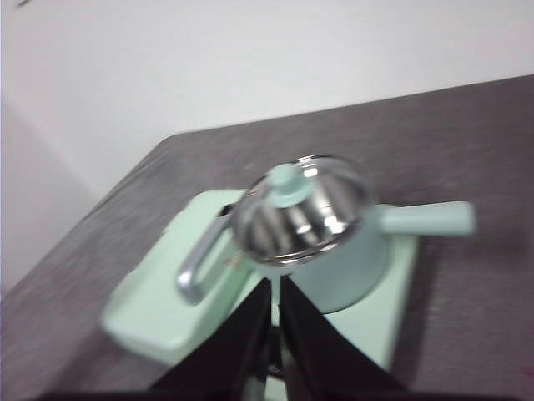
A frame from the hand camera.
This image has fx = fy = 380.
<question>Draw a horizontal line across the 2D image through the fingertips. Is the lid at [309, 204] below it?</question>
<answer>No.</answer>
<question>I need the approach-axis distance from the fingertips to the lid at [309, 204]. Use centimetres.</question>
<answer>Roughly 24.0 centimetres.</answer>
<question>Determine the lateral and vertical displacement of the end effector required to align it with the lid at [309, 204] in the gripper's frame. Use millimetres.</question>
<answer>35 millimetres right, then 67 millimetres down.</answer>
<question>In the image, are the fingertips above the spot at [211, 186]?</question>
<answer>No.</answer>
